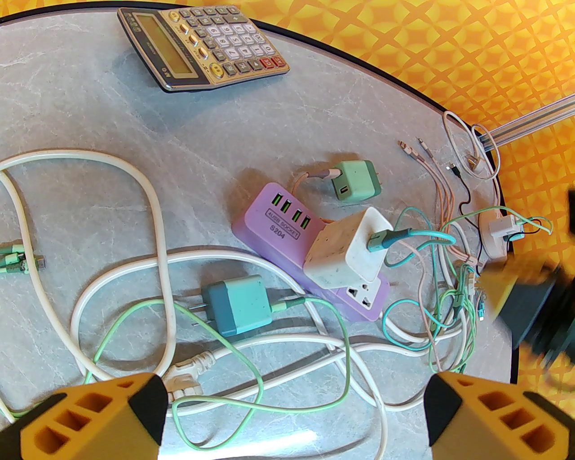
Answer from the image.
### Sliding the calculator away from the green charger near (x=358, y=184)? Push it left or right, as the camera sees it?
left

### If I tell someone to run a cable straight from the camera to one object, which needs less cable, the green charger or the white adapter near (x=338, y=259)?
the white adapter

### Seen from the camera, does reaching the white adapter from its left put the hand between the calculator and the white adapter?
yes

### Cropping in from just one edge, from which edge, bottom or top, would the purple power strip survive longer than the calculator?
top

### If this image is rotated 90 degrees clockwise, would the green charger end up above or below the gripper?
below

